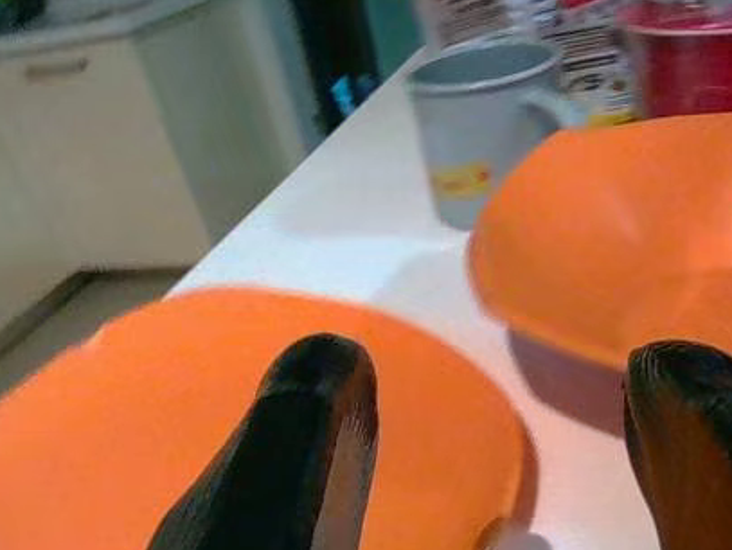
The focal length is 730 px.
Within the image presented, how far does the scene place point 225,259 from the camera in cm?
43.6

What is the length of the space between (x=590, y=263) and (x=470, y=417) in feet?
0.289

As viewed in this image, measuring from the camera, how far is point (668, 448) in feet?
0.275

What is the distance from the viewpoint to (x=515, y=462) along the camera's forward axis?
0.203 metres

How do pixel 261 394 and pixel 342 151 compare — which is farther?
pixel 342 151

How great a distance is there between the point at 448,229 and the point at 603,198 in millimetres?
119

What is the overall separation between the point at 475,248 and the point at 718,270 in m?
0.109

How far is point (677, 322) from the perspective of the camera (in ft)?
0.854

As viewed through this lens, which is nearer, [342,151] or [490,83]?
[490,83]

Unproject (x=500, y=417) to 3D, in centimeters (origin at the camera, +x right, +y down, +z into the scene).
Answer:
(4.2, 4.5, 22.2)

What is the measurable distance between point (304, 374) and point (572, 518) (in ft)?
0.485

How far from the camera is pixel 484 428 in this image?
0.222 m

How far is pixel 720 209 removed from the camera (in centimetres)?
28.5

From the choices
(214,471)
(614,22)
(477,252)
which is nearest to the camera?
(214,471)

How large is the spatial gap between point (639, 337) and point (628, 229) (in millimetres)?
53

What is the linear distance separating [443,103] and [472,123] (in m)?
0.017

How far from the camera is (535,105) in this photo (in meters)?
0.342

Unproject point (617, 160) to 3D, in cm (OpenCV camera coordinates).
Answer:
(10.5, -4.8, 29.7)

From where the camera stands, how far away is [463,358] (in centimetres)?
25.7

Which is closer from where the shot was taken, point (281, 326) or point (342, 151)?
point (281, 326)

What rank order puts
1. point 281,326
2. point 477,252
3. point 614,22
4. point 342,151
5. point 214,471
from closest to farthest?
1. point 214,471
2. point 477,252
3. point 281,326
4. point 614,22
5. point 342,151

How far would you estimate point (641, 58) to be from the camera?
36.9 cm

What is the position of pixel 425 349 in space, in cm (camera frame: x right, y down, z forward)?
(2.3, 2.8, 27.2)
